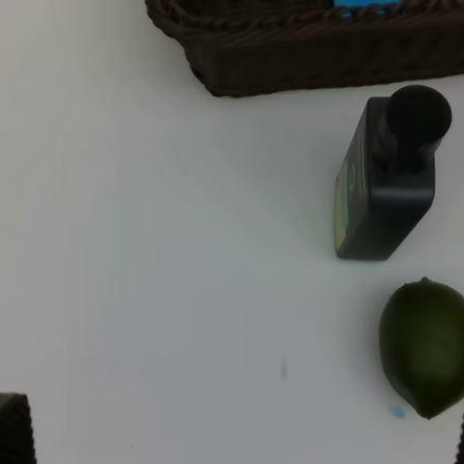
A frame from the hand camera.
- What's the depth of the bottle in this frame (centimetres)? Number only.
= 33.2
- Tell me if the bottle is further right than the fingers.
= yes
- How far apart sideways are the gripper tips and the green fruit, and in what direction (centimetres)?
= 11.3 to the right
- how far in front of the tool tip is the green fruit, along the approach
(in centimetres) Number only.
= 21.0
